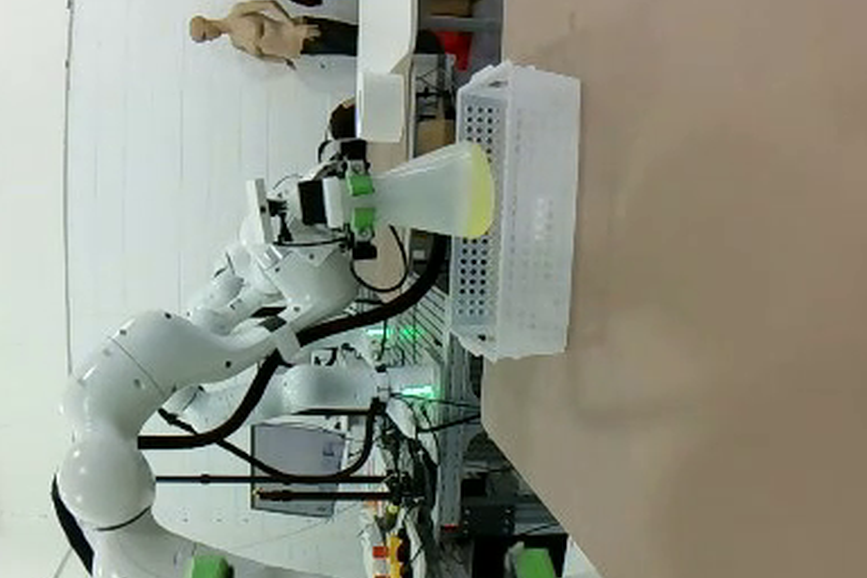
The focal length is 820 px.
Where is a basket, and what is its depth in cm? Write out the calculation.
Pixel: (522, 215)
Opposite edges: (508, 358), (521, 65)
Apparent size = √((521 - 508)² + (358 - 65)²) = 293 px
True size ≈ 28.1 cm
Depth = focal length × true size / apparent size = 820 × 28.1 / 293 = 78.6 cm
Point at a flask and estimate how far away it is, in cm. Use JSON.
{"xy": [432, 193], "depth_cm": 82.4}
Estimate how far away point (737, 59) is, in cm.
45.8
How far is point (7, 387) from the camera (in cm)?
400.9
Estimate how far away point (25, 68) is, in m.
3.672
